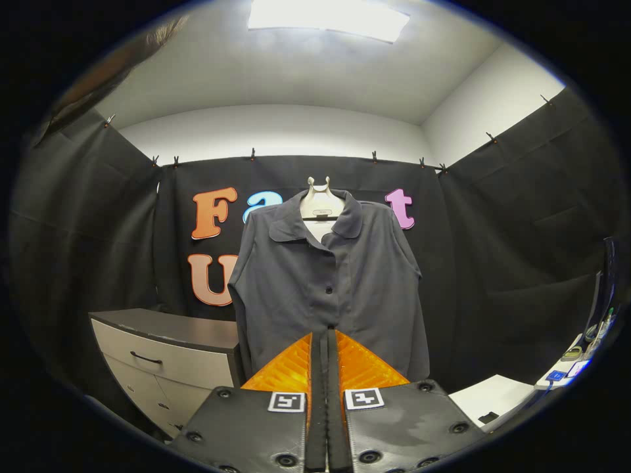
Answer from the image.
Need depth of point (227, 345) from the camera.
44.8 cm
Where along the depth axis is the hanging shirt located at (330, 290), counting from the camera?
50.6 cm
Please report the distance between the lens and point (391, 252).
54.0 cm
